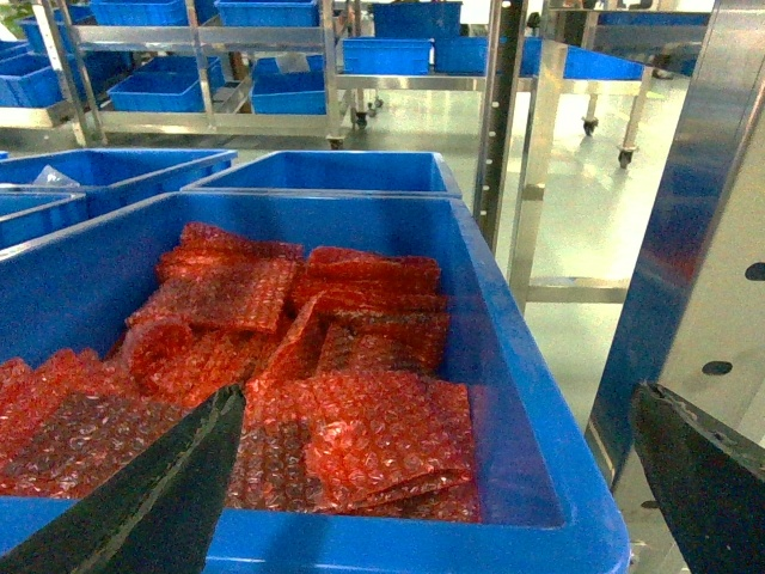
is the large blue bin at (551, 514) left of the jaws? no
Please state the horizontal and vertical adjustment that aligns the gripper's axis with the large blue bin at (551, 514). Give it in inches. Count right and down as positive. (1.5, 2.1)
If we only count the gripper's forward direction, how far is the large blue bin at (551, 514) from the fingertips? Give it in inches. 0.5
